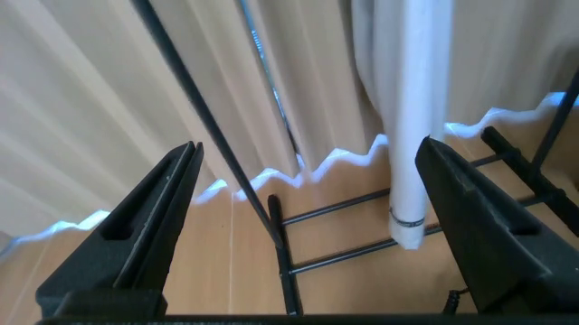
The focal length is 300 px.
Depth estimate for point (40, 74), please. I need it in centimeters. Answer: 69.6 cm
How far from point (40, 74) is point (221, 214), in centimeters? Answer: 60.8 cm
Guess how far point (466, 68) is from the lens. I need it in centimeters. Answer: 78.6 cm
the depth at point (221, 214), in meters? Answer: 0.997 m
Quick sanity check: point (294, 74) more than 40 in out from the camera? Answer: No
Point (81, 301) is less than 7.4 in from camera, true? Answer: Yes
